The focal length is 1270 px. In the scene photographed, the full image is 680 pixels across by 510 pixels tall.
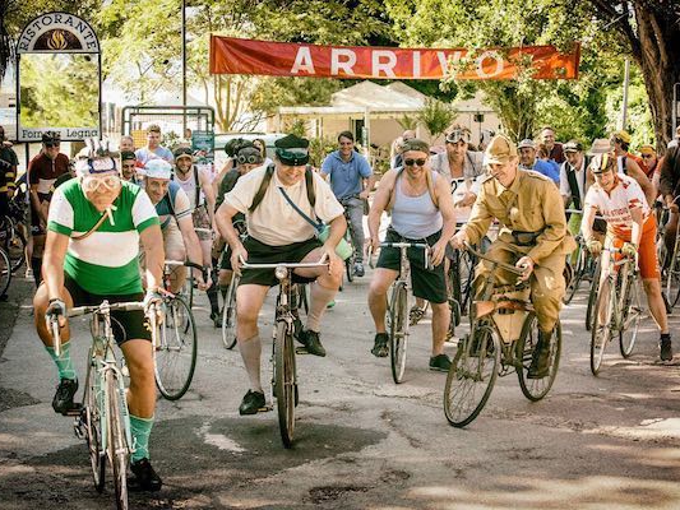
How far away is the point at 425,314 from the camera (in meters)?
13.5

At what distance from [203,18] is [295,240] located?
1365 inches

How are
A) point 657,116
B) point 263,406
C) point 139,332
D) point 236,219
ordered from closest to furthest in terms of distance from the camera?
point 139,332
point 263,406
point 236,219
point 657,116

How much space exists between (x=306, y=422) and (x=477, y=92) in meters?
35.7

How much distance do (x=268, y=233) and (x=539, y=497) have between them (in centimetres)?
283

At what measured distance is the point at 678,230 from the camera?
1417cm

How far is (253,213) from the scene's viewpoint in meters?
8.56

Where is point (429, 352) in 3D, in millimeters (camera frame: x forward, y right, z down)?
(11315, 795, 869)

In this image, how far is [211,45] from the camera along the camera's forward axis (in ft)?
63.4

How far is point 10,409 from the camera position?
887 cm

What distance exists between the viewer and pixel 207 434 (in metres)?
8.13

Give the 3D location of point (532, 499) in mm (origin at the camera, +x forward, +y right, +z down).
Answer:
(6664, 1010, 1281)

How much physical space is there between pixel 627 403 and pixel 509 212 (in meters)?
1.68

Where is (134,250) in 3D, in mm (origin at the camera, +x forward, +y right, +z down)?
(6958, -1122, -24)

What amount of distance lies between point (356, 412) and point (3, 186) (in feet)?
21.1

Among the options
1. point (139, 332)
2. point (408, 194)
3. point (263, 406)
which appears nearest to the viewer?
point (139, 332)

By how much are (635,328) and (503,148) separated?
331cm

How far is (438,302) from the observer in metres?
10.1

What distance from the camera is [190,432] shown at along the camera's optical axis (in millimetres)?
8179

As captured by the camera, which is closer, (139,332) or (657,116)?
(139,332)

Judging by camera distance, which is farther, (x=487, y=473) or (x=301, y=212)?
(x=301, y=212)

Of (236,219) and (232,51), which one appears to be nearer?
(236,219)

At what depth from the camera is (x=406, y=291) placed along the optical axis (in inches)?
385
